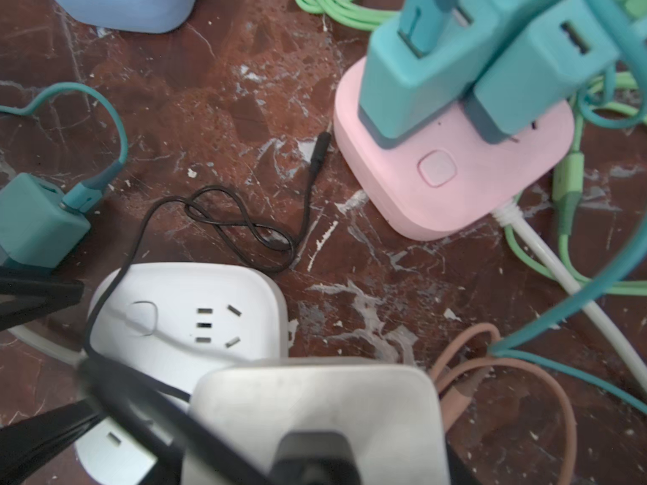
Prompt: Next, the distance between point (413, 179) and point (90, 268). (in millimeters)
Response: About 194 mm.

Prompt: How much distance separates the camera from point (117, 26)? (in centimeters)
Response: About 18.6 cm.

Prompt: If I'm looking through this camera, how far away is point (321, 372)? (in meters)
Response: About 0.064 m.

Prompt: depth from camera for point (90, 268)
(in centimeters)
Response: About 16.7 cm.

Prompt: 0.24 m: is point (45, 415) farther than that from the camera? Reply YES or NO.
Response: NO.

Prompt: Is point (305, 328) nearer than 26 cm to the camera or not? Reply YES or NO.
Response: YES.

